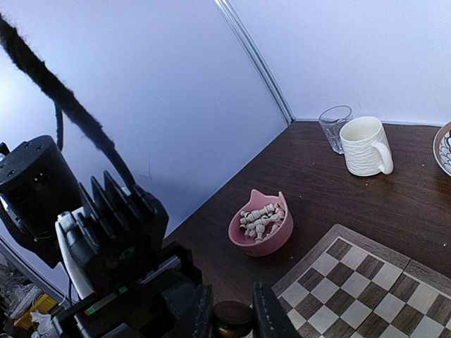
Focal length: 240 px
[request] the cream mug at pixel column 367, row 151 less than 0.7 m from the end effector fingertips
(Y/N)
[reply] Y
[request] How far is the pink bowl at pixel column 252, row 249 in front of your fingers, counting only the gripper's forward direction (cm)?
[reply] 25.3 cm in the pointing direction.
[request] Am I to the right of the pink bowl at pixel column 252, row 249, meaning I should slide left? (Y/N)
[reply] N
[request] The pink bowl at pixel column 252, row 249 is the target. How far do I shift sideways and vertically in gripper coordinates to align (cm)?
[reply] Go 4.0 cm right and 21.1 cm down.
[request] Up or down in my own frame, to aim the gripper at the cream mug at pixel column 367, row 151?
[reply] Go down.
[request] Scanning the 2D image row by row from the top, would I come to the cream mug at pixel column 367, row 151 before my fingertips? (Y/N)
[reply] Y.
